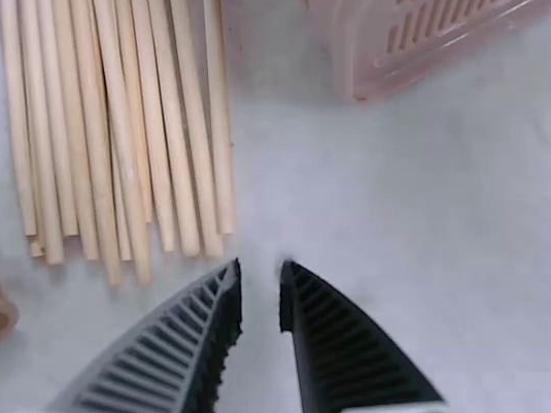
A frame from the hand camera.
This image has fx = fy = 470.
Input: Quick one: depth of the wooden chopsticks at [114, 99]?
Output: 6.3in
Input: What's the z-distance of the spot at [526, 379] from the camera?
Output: 6.2in
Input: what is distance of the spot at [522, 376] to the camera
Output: 6.2in
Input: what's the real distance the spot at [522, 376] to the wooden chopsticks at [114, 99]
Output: 6.5in
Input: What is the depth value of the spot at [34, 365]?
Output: 6.9in
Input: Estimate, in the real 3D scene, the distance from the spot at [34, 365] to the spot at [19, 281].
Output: 1.2in
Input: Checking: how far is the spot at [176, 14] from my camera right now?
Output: 6.3in
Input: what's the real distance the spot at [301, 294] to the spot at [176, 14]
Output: 4.2in
